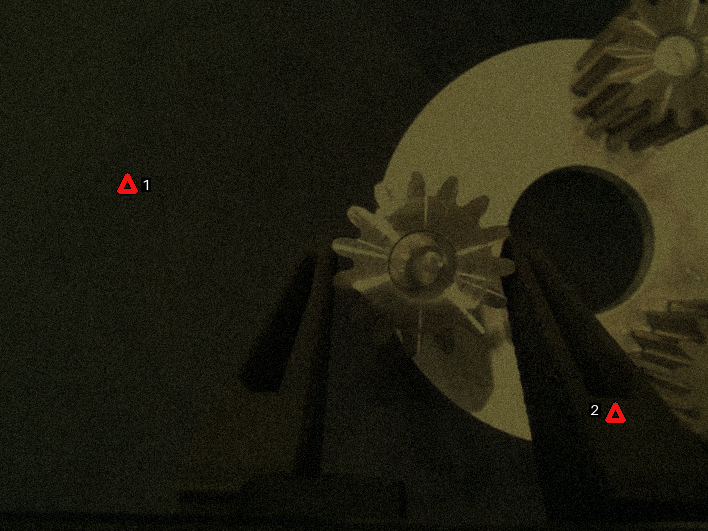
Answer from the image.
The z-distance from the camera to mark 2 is 0.07 metres.
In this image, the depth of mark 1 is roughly 0.17 metres.
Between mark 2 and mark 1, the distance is 0.17 metres.
